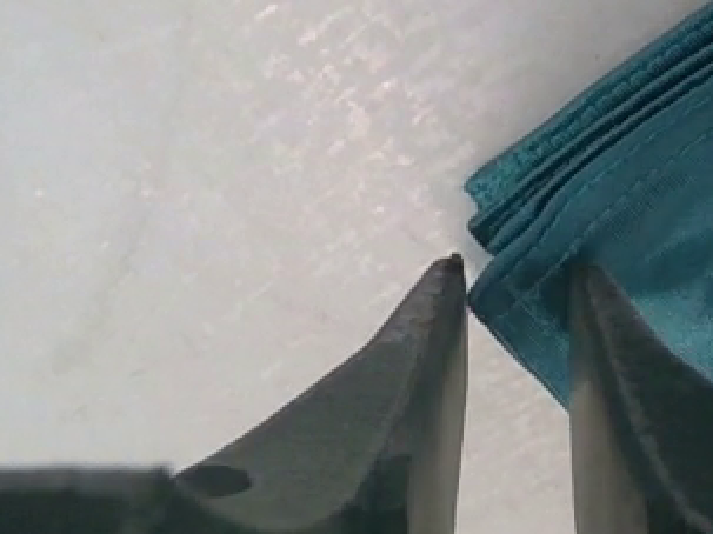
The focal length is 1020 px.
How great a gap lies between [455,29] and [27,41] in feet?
0.219

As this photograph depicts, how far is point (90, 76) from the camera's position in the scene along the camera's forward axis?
16.1 centimetres

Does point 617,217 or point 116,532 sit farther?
point 617,217

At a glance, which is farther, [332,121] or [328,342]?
[328,342]

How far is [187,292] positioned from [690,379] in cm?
10.1

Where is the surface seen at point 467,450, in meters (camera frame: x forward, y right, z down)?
(0.177, 0.019, 0.031)

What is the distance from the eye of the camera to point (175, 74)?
157 mm

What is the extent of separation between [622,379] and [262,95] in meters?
0.080

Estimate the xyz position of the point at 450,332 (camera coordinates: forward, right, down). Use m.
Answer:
(0.118, 0.011, 0.007)

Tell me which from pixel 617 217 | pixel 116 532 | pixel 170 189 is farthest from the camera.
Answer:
pixel 170 189

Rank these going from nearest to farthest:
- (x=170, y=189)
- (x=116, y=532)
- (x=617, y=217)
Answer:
(x=116, y=532)
(x=617, y=217)
(x=170, y=189)

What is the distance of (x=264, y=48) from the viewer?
0.151m

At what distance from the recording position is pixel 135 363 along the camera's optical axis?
7.38 inches

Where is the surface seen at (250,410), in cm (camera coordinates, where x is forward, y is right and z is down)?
(18.6, -1.8, 2.5)

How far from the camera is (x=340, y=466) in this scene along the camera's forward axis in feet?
0.262

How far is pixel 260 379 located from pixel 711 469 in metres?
0.115

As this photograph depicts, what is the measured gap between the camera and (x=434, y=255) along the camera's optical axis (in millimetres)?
160

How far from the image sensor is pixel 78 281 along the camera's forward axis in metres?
0.182

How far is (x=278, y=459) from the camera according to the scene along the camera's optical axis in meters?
0.082

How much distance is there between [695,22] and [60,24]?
94 millimetres

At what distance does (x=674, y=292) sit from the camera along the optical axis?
0.487 ft

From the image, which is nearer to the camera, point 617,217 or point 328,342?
point 617,217
